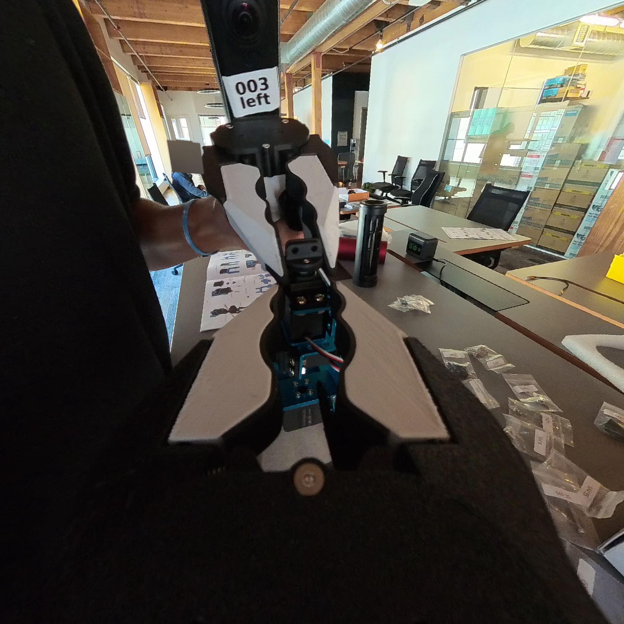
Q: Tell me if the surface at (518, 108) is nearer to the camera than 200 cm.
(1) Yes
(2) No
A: (2) No
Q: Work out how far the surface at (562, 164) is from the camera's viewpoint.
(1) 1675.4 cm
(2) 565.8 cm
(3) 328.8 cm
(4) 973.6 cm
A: (3) 328.8 cm
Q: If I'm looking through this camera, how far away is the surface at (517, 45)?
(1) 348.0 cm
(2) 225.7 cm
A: (1) 348.0 cm
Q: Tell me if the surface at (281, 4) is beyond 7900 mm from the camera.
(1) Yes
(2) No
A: (2) No
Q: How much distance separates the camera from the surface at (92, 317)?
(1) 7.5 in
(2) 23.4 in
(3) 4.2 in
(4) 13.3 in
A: (1) 7.5 in
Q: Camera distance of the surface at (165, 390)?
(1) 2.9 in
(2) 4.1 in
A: (1) 2.9 in
